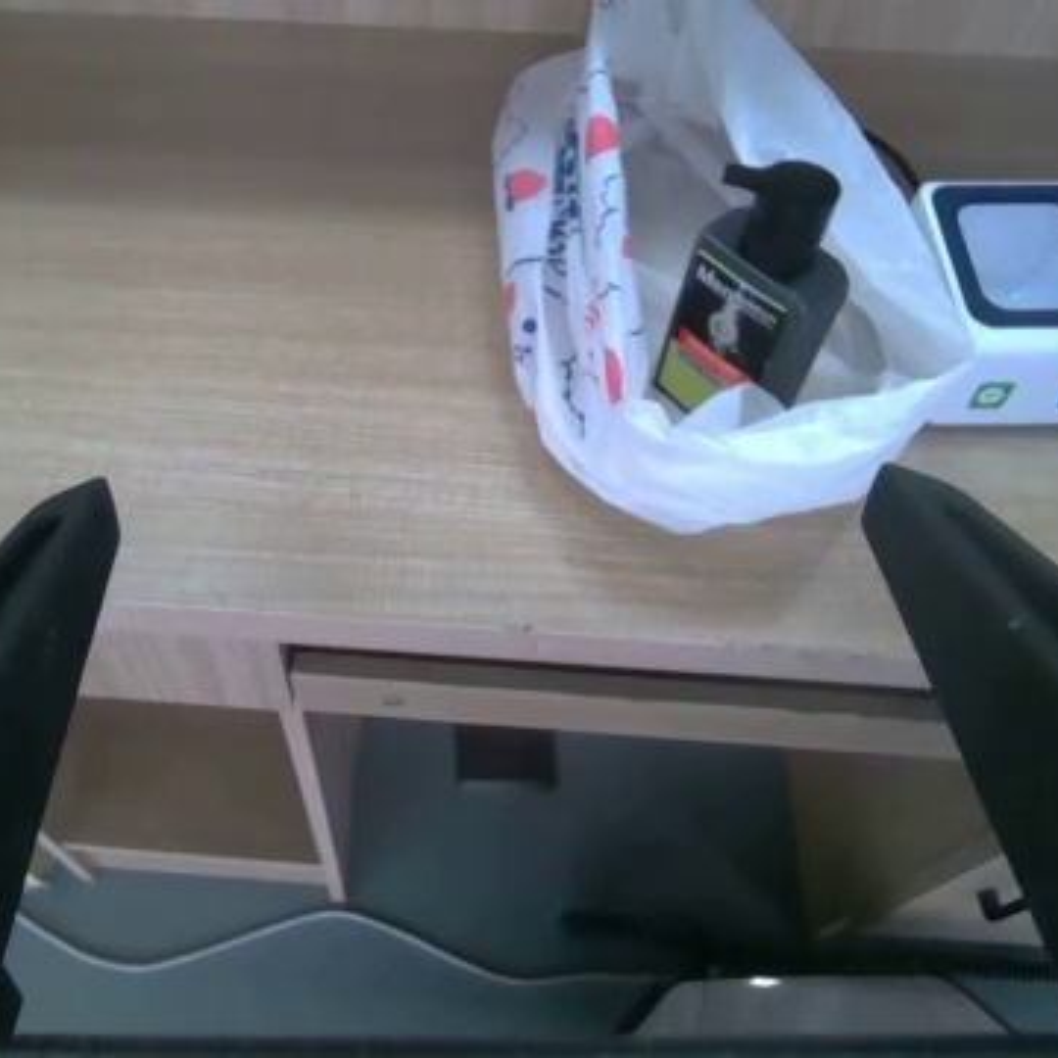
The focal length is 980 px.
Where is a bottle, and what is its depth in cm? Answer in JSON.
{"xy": [765, 289], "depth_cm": 38.6}
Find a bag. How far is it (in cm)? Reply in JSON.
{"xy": [686, 92], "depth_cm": 52.7}
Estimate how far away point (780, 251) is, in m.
0.377
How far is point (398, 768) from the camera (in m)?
1.056
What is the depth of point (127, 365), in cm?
47.8
